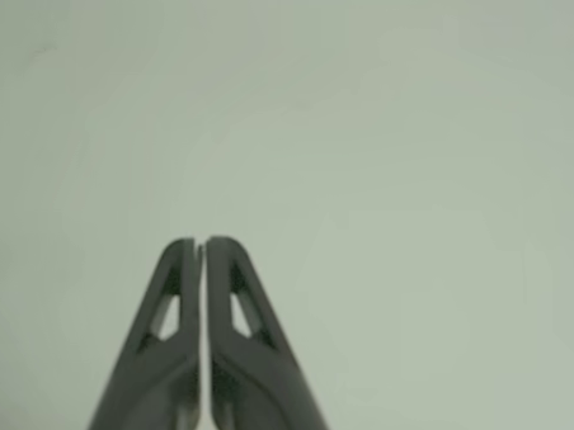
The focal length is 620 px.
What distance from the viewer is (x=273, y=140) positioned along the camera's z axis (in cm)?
61.3

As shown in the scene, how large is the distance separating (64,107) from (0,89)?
0.061m

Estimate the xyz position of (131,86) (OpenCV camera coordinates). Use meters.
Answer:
(-0.145, -0.120, 0.563)

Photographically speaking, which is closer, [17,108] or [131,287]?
[17,108]

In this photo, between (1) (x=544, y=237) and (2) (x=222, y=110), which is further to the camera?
(1) (x=544, y=237)

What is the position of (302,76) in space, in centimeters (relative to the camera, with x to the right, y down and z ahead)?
(1.3, -12.9, 58.3)

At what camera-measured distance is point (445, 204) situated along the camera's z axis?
0.679 m

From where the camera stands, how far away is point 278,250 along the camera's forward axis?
0.684 m

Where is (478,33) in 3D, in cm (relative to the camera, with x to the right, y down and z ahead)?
(16.9, -16.4, 58.6)

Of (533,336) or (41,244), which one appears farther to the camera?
(533,336)

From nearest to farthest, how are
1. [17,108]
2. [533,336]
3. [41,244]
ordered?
[17,108]
[41,244]
[533,336]

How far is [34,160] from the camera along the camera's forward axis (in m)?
0.587

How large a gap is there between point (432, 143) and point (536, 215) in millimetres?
151

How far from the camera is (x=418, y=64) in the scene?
0.594 meters

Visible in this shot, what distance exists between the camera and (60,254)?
2.124ft

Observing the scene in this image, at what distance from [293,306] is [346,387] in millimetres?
153

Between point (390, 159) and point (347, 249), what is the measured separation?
0.113 metres

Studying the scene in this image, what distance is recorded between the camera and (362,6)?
1.829 feet

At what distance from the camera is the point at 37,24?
519 millimetres

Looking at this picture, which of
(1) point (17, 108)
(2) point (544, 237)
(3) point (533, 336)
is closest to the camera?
(1) point (17, 108)

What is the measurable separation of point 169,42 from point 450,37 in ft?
0.828

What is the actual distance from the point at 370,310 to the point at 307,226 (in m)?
0.141

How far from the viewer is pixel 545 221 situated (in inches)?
27.81
